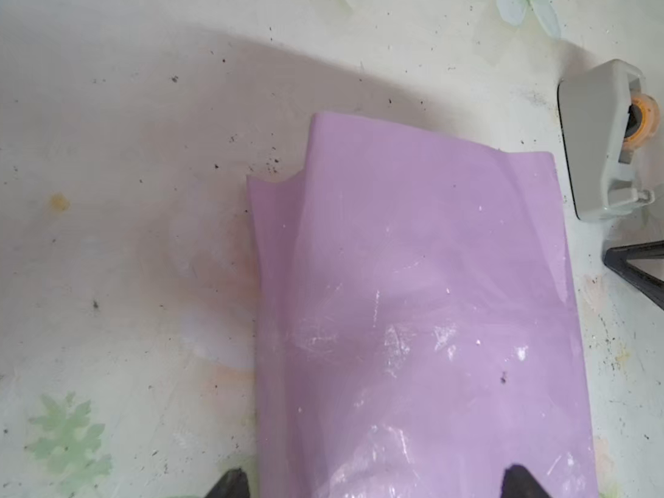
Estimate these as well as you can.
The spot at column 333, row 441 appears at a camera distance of 123 millimeters.
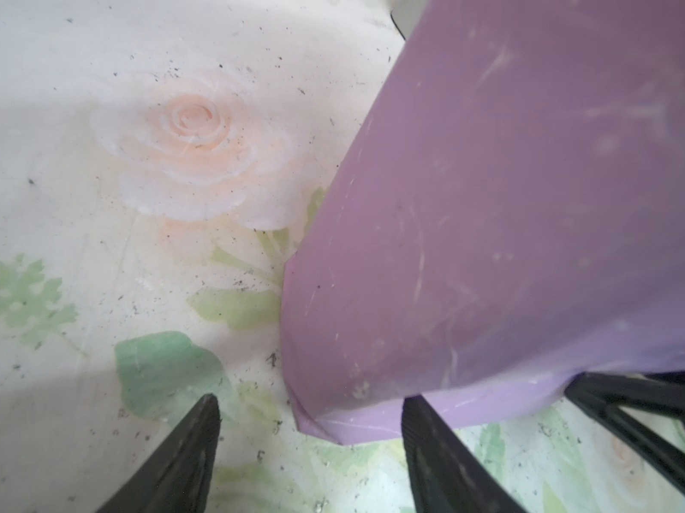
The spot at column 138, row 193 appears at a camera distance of 127 millimeters.
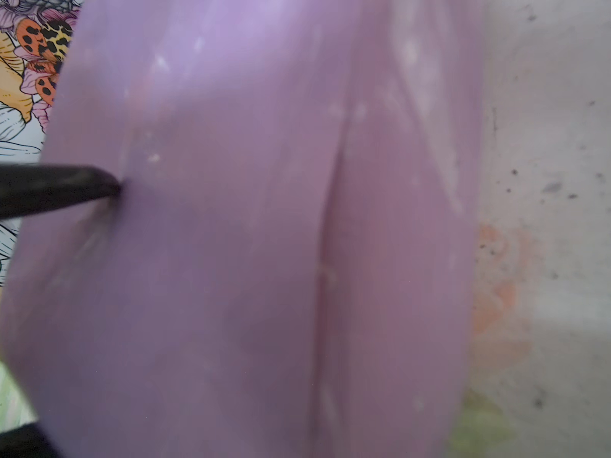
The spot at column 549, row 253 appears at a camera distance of 70 millimeters.
